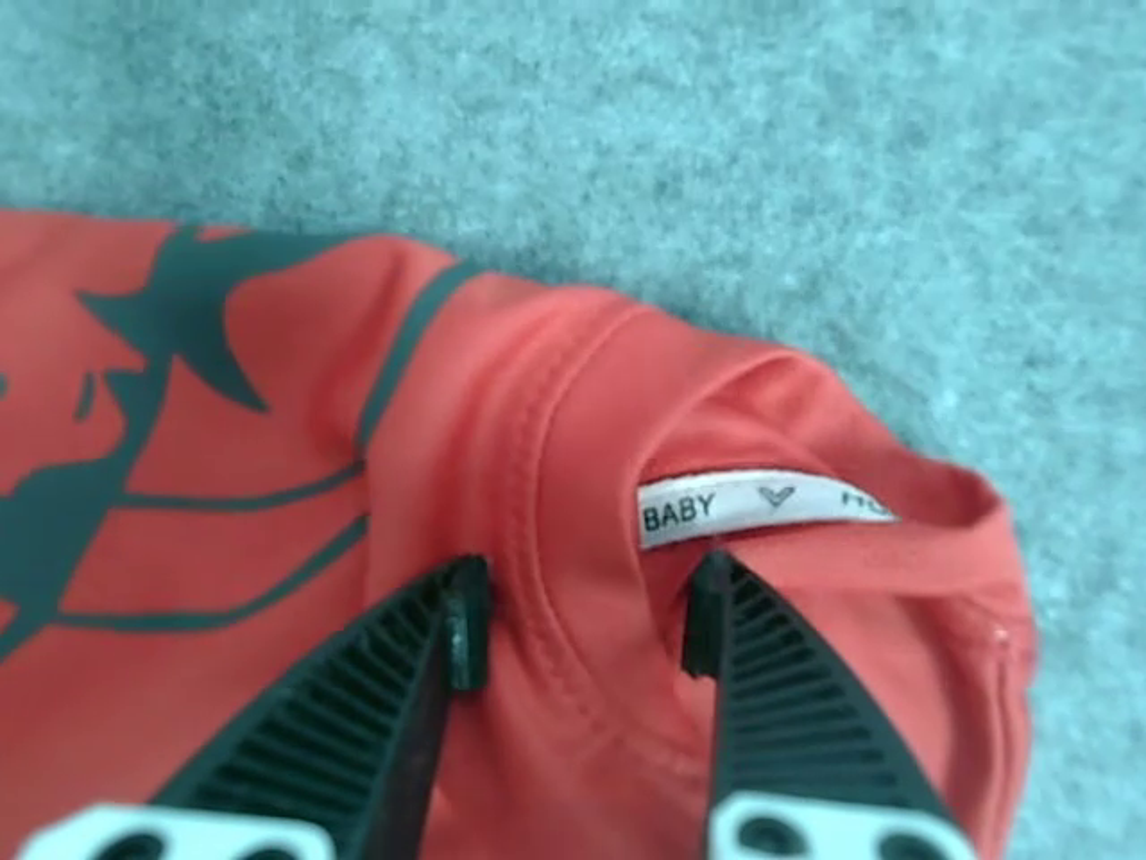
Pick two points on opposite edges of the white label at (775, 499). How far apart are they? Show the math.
Actual span ≈ 3.4 cm
Endpoints: (638, 516), (860, 490)
Apparent span = √((860 − 638)² + (516 − 490)²) = 224 px
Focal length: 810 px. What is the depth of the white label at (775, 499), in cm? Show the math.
Distance from the camera = focal length × actual span / apparent span = 810 × 3.4 / 224 = 12.3 cm
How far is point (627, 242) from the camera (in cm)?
14.3
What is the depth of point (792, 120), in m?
0.144
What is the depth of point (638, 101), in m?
0.146
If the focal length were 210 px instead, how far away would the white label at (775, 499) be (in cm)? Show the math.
Distance from the camera = focal length × actual span / apparent span = 210 × 3.4 / 224 = 3.2 cm
